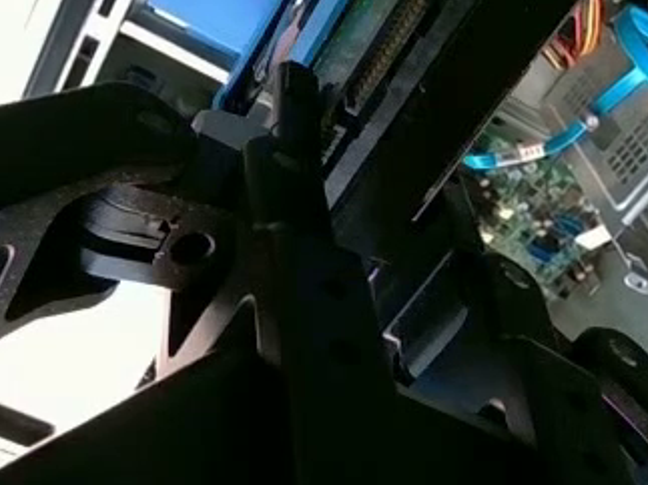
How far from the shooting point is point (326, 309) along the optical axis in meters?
0.090

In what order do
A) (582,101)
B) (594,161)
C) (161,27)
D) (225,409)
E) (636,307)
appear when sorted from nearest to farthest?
1. (225,409)
2. (161,27)
3. (594,161)
4. (582,101)
5. (636,307)

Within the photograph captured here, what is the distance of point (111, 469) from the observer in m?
0.068

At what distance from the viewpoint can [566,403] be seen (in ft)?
0.316

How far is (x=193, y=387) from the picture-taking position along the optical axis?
0.080 metres

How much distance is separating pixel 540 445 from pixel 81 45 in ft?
0.811

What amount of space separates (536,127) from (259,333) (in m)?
0.423

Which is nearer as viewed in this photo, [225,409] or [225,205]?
[225,409]

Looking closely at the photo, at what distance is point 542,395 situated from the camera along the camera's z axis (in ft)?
0.315

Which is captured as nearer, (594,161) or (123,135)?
(123,135)

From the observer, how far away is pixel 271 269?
0.304 feet

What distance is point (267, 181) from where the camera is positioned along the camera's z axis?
11.1 centimetres

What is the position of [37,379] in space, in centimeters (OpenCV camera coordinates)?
(-14.2, 6.8, 39.4)

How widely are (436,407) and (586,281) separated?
467 mm

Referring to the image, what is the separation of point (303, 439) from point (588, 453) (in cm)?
3.6

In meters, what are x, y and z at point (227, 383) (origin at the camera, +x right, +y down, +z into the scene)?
(-0.010, 0.015, 0.083)

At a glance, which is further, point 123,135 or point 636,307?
point 636,307

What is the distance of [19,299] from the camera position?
9.8cm

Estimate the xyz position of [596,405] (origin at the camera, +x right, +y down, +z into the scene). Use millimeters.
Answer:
(33, 20, 99)

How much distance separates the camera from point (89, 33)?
11.19 inches

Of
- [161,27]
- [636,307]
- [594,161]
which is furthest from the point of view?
[636,307]

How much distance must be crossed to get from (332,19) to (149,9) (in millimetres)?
141

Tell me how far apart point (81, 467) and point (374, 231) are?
8.2 cm
